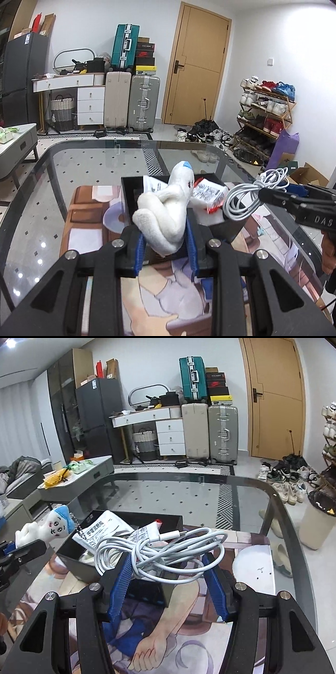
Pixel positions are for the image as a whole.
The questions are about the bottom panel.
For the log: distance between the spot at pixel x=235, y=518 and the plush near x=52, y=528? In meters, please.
0.36

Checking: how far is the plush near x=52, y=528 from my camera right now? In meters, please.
0.15

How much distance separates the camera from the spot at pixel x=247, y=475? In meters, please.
1.54

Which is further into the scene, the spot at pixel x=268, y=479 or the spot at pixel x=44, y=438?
spot at pixel x=44, y=438

